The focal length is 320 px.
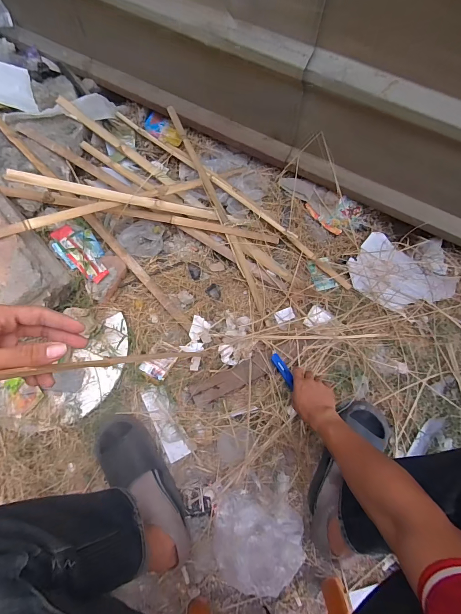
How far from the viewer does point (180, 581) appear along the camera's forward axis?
0.662 metres

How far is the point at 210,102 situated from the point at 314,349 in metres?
0.821

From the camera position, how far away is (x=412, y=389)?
769mm

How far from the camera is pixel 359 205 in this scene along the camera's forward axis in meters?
0.953

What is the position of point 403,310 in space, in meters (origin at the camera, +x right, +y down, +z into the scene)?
(0.458, 0.010, 0.836)

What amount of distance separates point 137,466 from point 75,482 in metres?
0.157

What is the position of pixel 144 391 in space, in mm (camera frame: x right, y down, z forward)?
(-214, 212, 790)

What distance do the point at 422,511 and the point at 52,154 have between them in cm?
113.0

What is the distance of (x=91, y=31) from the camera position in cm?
95.9

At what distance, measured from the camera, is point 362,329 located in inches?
32.97

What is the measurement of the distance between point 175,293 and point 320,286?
15.66 inches

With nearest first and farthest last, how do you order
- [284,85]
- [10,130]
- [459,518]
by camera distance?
[459,518]
[284,85]
[10,130]

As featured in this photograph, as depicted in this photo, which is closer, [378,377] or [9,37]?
[378,377]

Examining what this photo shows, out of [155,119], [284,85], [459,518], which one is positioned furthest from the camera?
[155,119]

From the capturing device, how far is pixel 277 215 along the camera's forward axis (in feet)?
3.129

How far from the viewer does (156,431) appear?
76.6 cm

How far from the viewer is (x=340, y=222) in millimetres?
942

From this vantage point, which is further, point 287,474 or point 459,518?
point 287,474

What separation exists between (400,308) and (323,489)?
1.605ft

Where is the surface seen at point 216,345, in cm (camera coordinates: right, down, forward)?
(-3.8, 10.3, 83.3)

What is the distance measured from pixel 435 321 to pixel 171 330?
69.8 centimetres

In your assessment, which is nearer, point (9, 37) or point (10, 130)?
point (10, 130)

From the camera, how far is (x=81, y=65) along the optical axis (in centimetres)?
105.4
